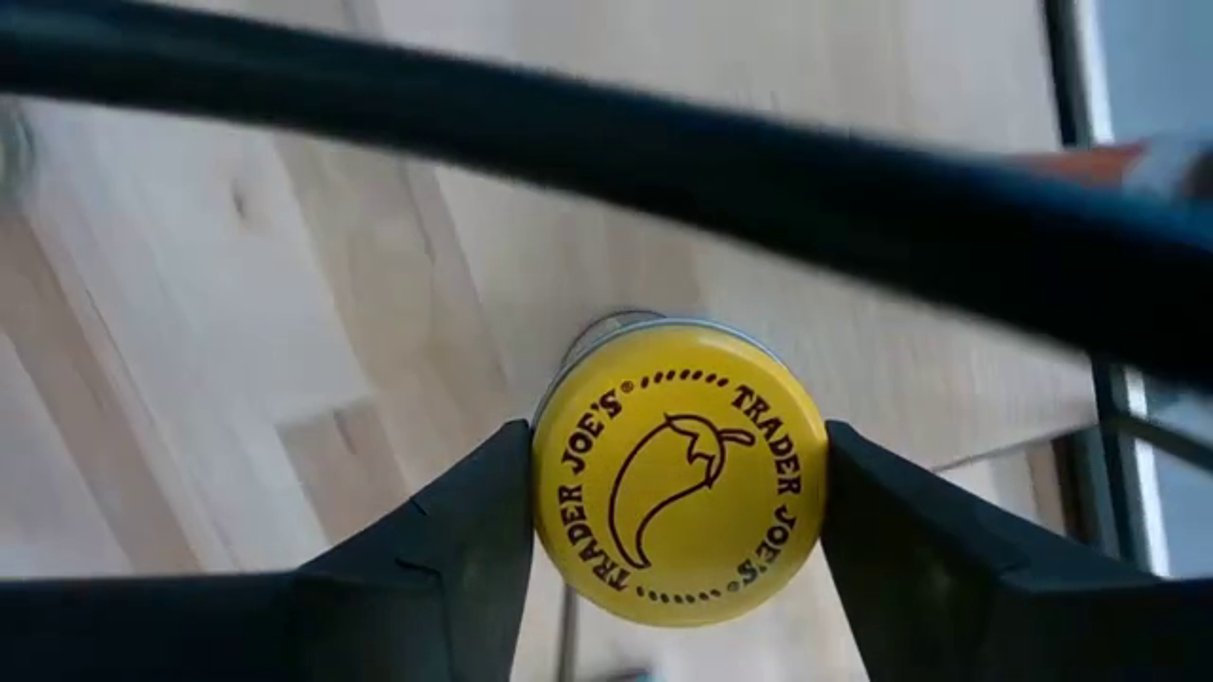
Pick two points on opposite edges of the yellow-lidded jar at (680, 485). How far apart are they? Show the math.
Physical span ≈ 4.5 cm
Opposite edges: (680, 321), (680, 626)
Span in pixels = 626 - 321 = 305 px
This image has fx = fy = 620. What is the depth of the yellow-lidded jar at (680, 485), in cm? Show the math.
Distance = focal length * physical span / span in pixels = 620 * 4.5 / 305 = 9.1 cm
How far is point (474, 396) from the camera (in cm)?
25.3
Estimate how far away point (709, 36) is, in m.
0.184
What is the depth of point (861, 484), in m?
0.083
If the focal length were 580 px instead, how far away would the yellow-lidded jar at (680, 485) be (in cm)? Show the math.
Distance = focal length * physical span / span in pixels = 580 * 4.5 / 305 = 8.6 cm
